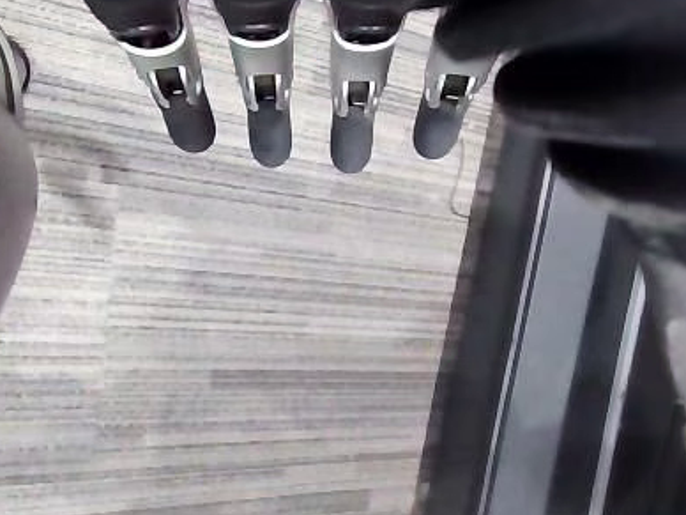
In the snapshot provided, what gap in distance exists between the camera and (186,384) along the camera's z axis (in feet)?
2.098

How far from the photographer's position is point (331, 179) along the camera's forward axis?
685 mm

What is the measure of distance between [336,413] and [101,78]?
49.8 centimetres

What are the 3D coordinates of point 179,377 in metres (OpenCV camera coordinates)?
(-0.197, 0.146, 0.634)

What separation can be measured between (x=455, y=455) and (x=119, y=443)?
1.473ft

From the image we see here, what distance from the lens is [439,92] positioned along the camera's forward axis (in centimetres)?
14.0

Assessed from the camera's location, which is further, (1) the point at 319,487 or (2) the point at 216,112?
(1) the point at 319,487

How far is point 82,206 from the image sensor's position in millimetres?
567

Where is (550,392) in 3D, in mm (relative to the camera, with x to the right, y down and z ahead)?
(267, 174, 687)

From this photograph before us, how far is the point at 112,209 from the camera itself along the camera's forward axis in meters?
0.581

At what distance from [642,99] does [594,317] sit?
0.709 m

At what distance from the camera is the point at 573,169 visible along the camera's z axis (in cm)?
8.5

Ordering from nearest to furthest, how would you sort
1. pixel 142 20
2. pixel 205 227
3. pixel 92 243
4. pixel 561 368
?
pixel 142 20 → pixel 92 243 → pixel 205 227 → pixel 561 368

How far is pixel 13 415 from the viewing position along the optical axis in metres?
0.559

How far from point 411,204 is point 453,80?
0.607 m

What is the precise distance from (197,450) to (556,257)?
50.4 centimetres

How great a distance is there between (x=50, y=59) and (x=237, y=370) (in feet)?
1.294

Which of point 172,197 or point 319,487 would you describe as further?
point 319,487

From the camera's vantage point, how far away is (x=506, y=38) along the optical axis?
0.234 ft

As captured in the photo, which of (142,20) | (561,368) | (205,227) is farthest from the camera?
(561,368)

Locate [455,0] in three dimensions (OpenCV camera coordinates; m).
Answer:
(0.015, -0.034, 0.074)

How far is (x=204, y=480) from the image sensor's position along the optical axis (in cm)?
66.1
